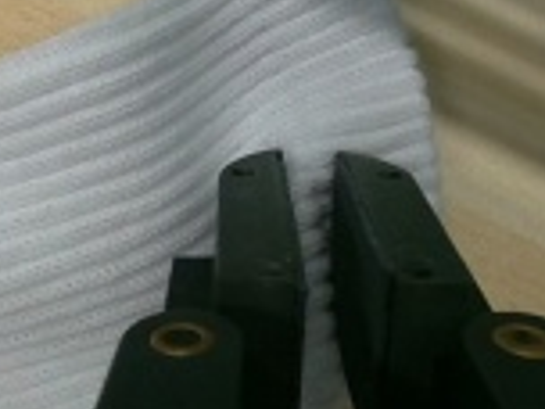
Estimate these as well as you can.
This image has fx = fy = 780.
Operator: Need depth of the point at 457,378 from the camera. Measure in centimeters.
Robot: Approximately 7.3 centimeters.
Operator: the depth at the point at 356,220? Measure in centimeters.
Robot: Approximately 8.6 centimeters.
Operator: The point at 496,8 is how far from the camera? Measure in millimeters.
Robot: Approximately 120 millimeters.
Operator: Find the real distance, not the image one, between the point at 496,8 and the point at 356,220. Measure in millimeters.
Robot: Approximately 53 millimeters.
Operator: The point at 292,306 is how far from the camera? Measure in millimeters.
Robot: Approximately 75 millimeters.
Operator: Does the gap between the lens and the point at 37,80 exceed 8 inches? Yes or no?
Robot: No.
